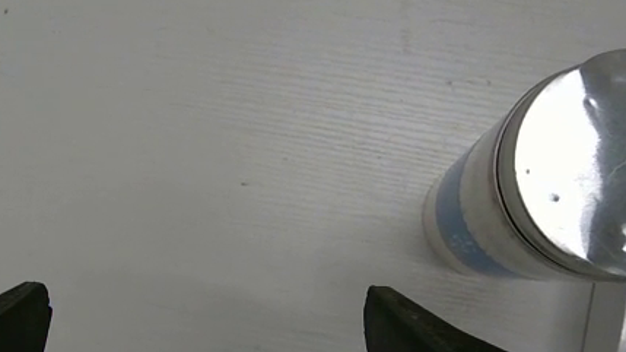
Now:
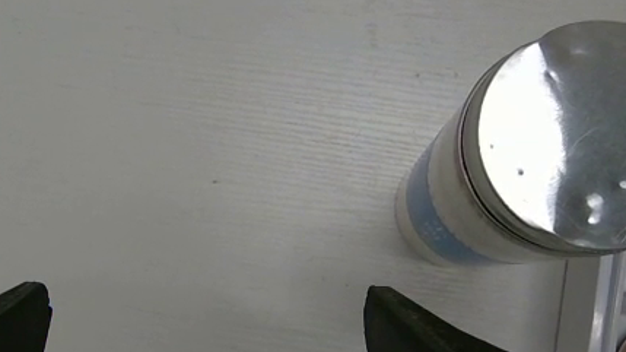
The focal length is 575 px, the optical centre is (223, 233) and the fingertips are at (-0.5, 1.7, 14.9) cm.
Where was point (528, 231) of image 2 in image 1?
[561, 256]
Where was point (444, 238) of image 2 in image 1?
[473, 252]
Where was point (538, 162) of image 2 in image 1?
[574, 189]
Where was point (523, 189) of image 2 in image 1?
[558, 216]
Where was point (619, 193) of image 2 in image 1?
out of view
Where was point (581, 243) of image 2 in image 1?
[614, 271]
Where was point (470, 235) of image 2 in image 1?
[500, 252]
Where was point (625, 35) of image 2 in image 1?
out of view
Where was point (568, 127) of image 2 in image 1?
[606, 156]
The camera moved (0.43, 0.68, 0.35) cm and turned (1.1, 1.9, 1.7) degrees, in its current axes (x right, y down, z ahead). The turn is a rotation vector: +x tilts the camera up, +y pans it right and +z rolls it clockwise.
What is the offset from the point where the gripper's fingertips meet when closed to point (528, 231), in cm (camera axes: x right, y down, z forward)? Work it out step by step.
In image 1: (561, 256)
Lens distortion: small
Without the rotation = (561, 256) rotated by (-1.1, -1.9, -1.7) degrees = (537, 257)
Shift in y = 257 − 231 = 26 px
Pixels from centre = 257 − 233 = 24 px
Depth = (focal length × move down − pixels from centre × move ahead) / shift = (575 × 0.68 − 24 × 0.35) / 26 = (391 − 8.4) / 26 = 382.6 / 26 = 14.7 cm
Right of the camera = (x − centre x) × depth / focal length = (528 − 223) × 14.7 / 575 = 7.8 cm
Down from the camera = (y − centre y) × depth / focal length = (231 − 233) × 14.7 / 575 = -0.1 cm
Offset = (right, down, depth) − fingertips = (7.8, -0.1, 14.7) − (-0.5, 1.7, 14.9) = (8.3, -1.8, -0.2) cm
Between the fingers? no
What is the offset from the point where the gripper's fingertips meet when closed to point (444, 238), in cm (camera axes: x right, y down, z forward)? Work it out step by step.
In image 1: (473, 252)
Lens distortion: small
Without the rotation = (473, 252) rotated by (-1.1, -1.9, -1.7) degrees = (451, 256)
Shift in y = 256 − 238 = 18 px
Pixels from centre = 256 − 233 = 23 px
Depth = (focal length × move down − pixels from centre × move ahead) / shift = (575 × 0.68 − 23 × 0.35) / 18 = (391 − 8.05) / 18 = 382.95 / 18 = 21.3 cm
Right of the camera = (x − centre x) × depth / focal length = (444 − 223) × 21.3 / 575 = 8.2 cm
Down from the camera = (y − centre y) × depth / focal length = (238 − 233) × 21.3 / 575 = 0.2 cm
Offset = (right, down, depth) − fingertips = (8.2, 0.2, 21.3) − (-0.5, 1.7, 14.9) = (8.7, -1.5, 6.4) cm
Between the fingers? no
